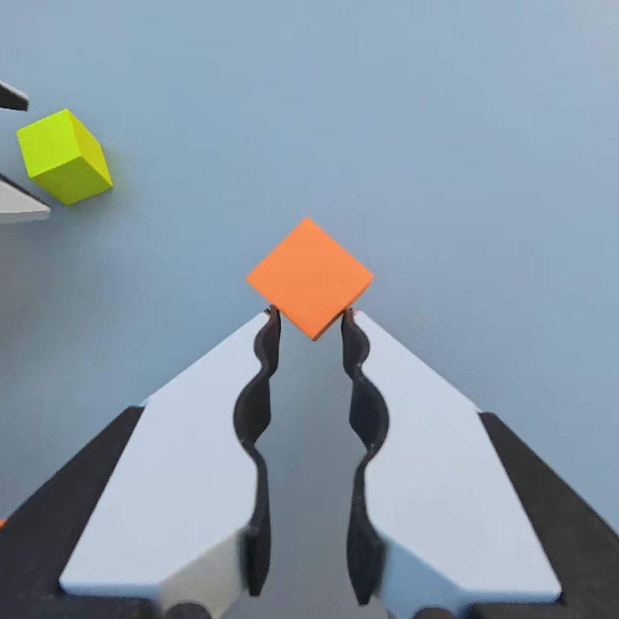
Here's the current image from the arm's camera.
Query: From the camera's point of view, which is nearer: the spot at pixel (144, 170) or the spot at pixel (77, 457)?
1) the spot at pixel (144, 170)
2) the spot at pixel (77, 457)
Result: 2
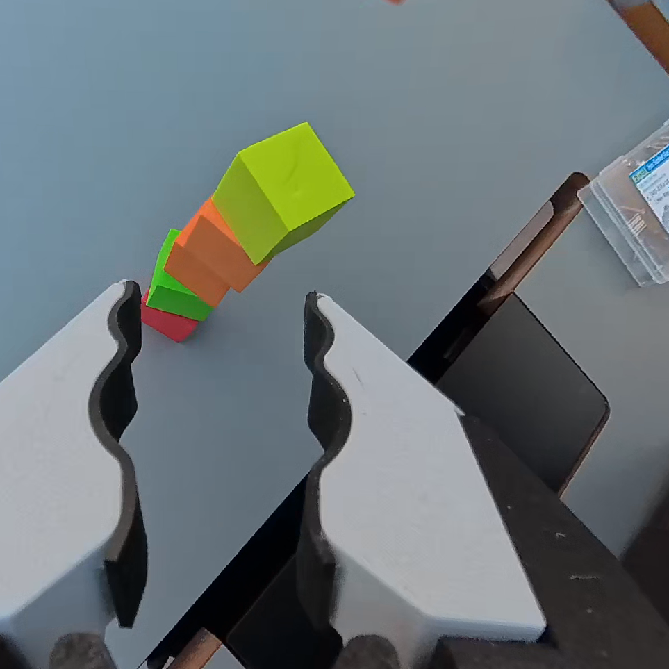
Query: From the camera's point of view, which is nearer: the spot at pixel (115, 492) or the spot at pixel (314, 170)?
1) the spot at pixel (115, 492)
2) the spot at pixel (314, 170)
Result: 1
